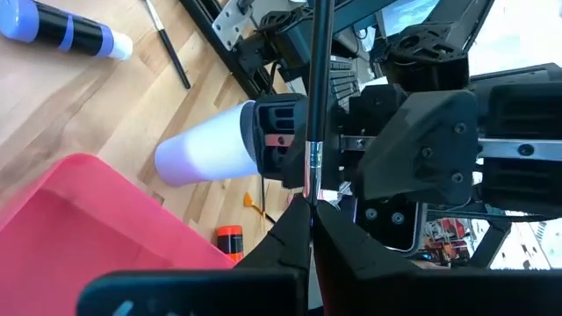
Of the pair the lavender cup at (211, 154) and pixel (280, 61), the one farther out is pixel (280, 61).
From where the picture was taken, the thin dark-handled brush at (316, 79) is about 98 mm away.
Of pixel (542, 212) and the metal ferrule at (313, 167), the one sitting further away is pixel (542, 212).
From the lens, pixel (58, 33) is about 239 mm away.
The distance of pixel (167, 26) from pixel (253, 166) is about 260 mm.
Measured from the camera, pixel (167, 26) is 396 mm away.
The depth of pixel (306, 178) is 104 mm.
